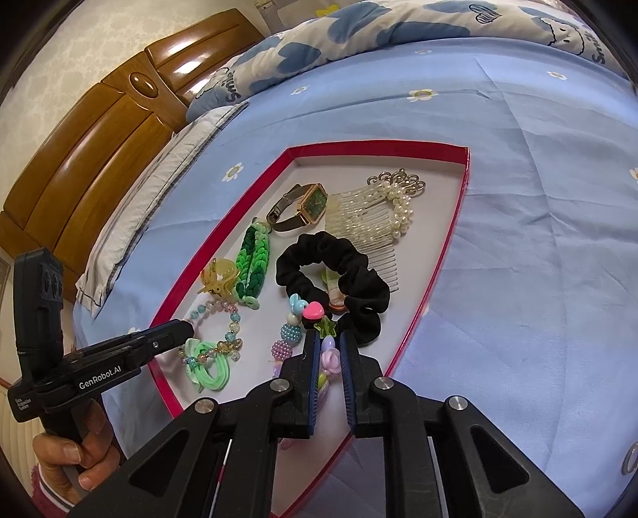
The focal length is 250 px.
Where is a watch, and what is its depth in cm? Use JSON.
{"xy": [311, 207], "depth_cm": 20.7}
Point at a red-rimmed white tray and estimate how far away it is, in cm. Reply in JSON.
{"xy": [342, 166], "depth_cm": 24.3}
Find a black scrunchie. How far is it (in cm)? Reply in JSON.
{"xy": [366, 292], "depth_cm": 13.0}
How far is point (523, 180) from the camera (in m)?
0.142
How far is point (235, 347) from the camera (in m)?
0.175
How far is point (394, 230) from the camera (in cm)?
16.5
